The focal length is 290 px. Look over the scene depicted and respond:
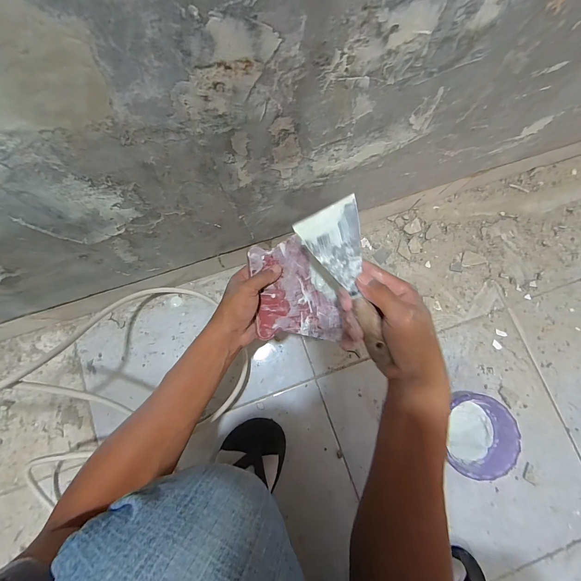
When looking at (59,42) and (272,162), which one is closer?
(59,42)

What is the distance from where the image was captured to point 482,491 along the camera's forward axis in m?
0.514

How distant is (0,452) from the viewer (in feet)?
1.678

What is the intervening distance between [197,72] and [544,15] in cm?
28.7

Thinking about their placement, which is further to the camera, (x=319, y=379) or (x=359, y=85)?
(x=319, y=379)

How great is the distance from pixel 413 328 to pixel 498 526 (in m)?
0.502

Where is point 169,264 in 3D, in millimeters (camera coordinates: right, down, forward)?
(-191, -40, 461)

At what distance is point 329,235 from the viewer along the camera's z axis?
0.317 meters

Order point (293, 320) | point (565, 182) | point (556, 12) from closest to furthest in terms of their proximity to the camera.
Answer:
point (556, 12)
point (293, 320)
point (565, 182)

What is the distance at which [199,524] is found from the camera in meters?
0.140

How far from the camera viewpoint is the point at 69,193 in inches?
10.10

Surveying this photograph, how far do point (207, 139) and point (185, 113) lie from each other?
32mm

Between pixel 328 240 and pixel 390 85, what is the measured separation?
148 mm

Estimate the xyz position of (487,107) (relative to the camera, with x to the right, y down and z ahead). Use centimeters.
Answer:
(23.1, -21.4, 34.3)

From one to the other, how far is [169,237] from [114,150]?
0.165 meters

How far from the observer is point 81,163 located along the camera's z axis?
0.231 metres

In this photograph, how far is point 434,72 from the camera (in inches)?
10.31

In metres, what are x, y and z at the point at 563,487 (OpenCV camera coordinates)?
(0.478, 0.346, 0.515)

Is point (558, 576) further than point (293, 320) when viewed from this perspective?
Yes

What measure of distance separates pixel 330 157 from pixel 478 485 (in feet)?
1.960

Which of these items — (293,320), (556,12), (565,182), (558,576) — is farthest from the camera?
(565,182)

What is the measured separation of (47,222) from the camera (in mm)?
283

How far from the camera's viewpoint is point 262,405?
532 millimetres
